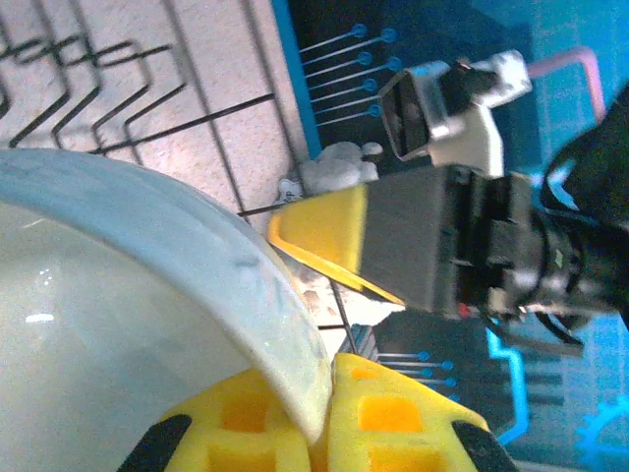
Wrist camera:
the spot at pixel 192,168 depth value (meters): 0.347
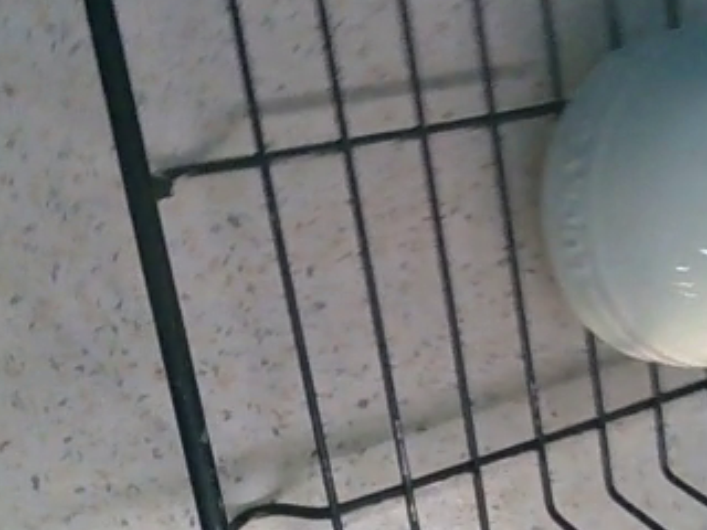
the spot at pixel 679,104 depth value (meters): 0.245
